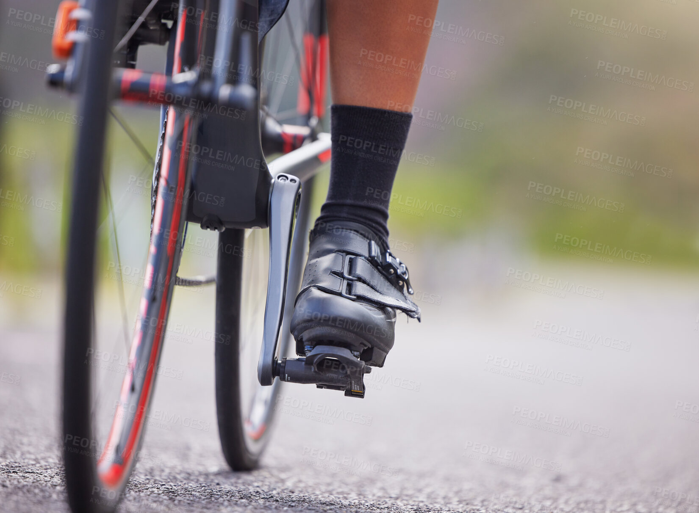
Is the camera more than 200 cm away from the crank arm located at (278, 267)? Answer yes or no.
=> no
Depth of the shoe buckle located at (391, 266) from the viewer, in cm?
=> 96.0 cm, roughly.
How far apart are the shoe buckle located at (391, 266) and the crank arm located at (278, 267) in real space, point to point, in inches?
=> 4.4 in or so.
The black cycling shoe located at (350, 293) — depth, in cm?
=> Roughly 90.4 cm from the viewpoint.
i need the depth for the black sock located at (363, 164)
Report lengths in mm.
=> The black sock located at (363, 164) sits about 984 mm away.
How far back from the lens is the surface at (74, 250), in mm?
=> 750 mm.
